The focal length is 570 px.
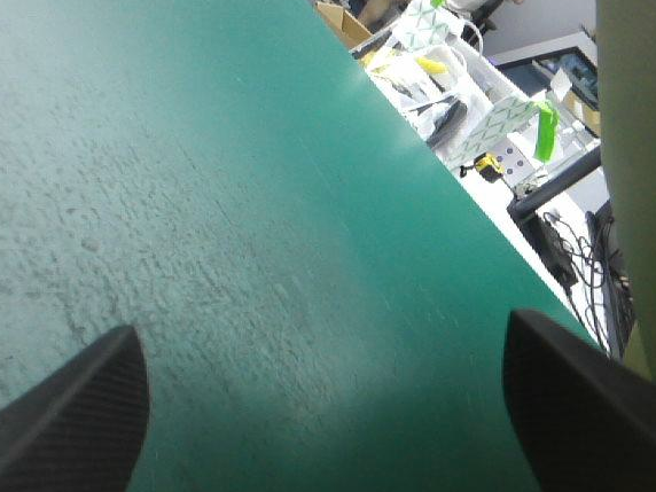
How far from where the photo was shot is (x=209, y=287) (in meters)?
0.336

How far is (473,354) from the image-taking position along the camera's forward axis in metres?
0.495

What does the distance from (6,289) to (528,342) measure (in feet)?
0.764

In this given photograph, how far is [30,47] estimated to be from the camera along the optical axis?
0.353m

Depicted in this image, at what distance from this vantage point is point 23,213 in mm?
282

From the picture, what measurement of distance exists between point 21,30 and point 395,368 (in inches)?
13.29

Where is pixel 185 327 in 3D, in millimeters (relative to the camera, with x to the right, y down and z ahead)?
(-77, 44, 309)

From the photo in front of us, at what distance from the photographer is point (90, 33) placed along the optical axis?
403mm

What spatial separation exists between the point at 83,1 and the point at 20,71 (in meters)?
0.117

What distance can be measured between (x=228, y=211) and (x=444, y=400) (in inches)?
8.22

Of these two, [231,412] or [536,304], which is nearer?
[231,412]

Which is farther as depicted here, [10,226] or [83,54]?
[83,54]

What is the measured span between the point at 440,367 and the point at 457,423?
1.76 inches

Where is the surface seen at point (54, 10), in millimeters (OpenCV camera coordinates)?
(-193, -167, 392)

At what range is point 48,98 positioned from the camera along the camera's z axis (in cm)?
33.8

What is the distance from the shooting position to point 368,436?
1.159 ft

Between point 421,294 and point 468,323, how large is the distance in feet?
0.198

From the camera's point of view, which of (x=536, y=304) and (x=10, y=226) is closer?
(x=10, y=226)

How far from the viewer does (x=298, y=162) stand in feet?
1.614

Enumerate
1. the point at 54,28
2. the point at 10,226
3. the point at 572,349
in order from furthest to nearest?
1. the point at 54,28
2. the point at 10,226
3. the point at 572,349

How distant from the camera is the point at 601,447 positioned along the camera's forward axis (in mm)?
86

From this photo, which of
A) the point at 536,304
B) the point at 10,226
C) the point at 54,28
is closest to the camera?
the point at 10,226

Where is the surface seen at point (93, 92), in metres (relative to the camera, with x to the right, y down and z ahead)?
(-0.155, -0.102, 0.368)
